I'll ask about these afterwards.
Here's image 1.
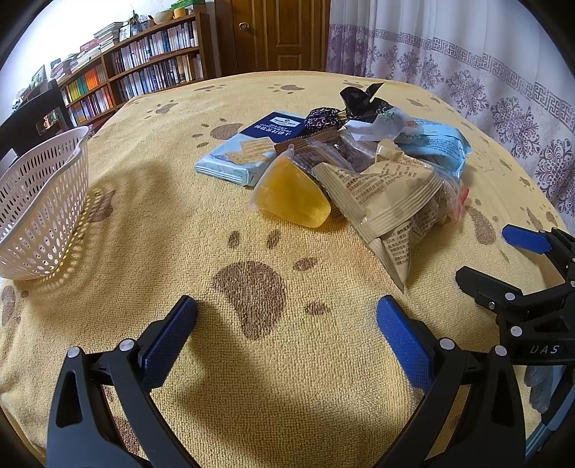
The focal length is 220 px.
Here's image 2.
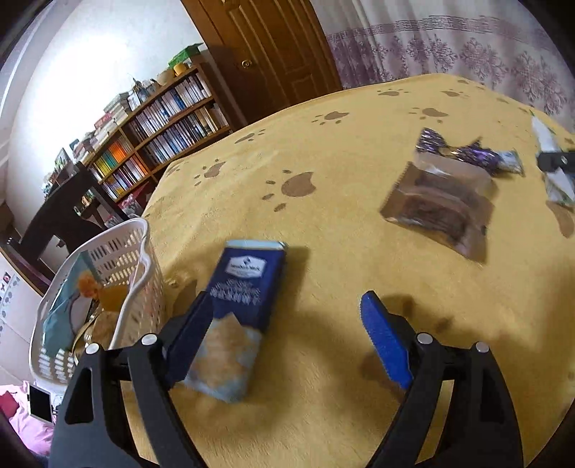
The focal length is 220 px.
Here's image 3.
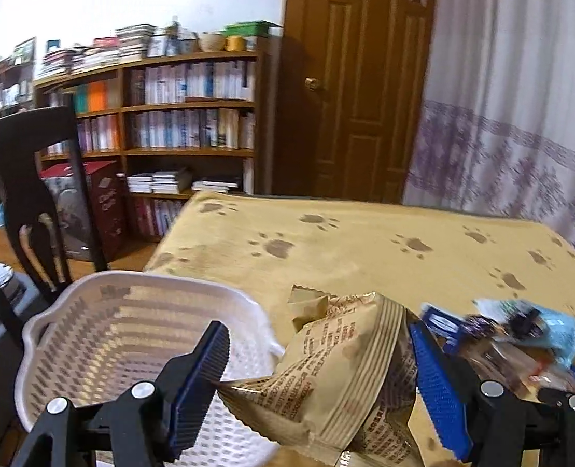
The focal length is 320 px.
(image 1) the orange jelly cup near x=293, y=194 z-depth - 13.1 cm
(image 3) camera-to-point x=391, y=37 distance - 145.3 cm
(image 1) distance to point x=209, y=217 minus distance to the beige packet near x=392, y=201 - 4.9 cm
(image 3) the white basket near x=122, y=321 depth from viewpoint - 24.0 cm
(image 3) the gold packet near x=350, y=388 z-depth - 8.9 cm
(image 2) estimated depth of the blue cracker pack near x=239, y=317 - 13.0 cm
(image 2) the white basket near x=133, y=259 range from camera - 18.6 cm
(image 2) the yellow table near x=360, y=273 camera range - 13.7 cm
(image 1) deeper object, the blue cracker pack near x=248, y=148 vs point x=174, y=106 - point x=174, y=106
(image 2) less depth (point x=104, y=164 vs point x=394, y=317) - point x=394, y=317
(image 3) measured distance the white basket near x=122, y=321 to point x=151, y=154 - 165.4 cm
